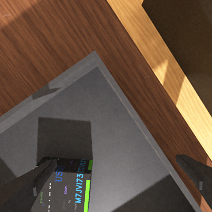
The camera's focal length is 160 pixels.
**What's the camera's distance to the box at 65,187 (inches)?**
~6.6in

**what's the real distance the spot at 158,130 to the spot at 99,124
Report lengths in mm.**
~76mm

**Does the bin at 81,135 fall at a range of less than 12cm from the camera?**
No

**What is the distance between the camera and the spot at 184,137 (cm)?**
~19.6cm

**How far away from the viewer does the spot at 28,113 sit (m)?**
~0.185m

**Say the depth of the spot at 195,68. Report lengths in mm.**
~757mm

